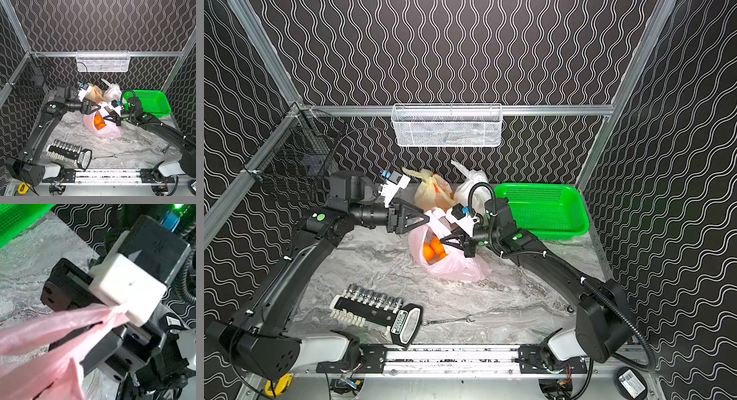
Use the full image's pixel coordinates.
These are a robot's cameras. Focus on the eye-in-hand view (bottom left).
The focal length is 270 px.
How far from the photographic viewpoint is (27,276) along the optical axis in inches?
23.20

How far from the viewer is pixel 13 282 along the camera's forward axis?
0.556 metres

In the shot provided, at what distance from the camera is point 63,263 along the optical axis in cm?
21.5

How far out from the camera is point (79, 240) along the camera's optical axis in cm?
77.6

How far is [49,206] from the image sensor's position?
0.598 m

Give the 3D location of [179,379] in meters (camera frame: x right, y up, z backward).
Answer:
(0.148, -0.131, -0.539)

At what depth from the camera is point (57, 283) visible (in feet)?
0.661

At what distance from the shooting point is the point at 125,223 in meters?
0.223

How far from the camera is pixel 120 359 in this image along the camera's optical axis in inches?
9.17

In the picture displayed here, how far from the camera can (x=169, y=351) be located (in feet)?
1.810
